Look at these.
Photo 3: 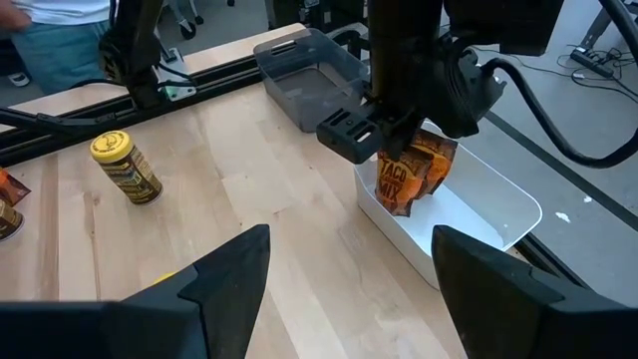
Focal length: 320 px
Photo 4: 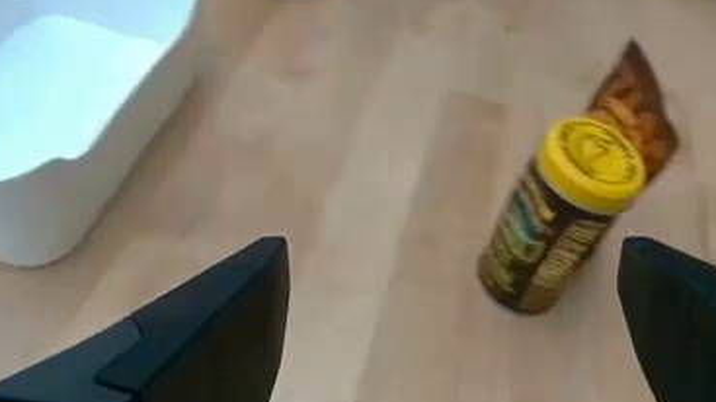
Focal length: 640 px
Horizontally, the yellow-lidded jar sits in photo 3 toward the left.
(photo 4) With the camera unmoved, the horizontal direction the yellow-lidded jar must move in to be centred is left.
